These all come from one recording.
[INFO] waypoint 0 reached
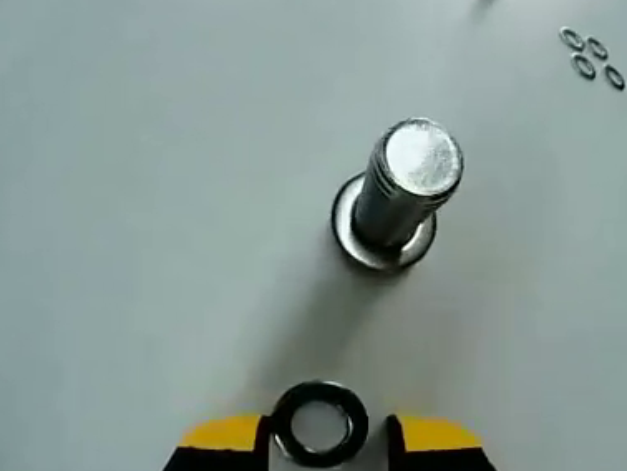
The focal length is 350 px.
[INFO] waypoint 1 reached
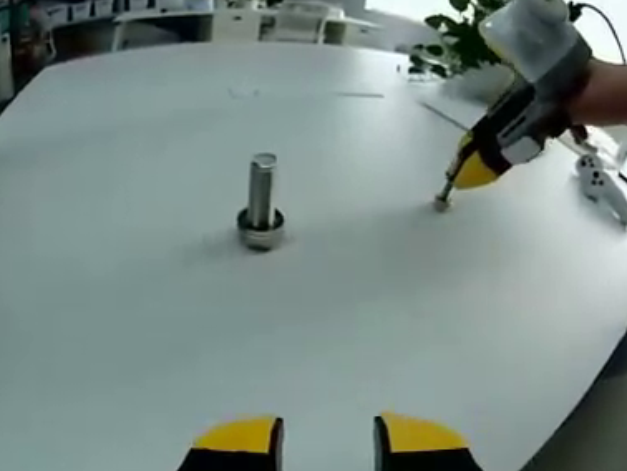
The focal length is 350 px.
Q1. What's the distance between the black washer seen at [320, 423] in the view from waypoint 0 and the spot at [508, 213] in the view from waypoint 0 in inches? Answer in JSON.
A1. {"result_in": 4.5}

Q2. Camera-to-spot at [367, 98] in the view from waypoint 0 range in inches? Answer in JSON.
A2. {"result_in": 5.7}

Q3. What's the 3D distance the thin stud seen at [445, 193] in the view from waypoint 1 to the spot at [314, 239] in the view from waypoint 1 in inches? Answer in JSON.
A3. {"result_in": 6.2}

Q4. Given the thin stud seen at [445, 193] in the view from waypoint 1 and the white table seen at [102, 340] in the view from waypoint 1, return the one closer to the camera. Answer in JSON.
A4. {"result": "white table"}

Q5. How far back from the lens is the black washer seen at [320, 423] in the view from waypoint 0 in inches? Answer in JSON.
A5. {"result_in": 4.7}

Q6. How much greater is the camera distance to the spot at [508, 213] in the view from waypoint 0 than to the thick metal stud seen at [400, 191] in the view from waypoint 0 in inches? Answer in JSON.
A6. {"result_in": 2.6}

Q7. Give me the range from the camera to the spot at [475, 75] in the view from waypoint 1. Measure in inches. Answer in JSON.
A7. {"result_in": 32.3}

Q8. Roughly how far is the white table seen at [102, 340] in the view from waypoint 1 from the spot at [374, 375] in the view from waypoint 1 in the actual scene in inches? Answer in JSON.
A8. {"result_in": 6.6}

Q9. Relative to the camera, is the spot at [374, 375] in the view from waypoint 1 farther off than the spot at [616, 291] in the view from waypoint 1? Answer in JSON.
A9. {"result": false}

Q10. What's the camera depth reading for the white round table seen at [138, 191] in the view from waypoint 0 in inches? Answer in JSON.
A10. {"result_in": 5.6}

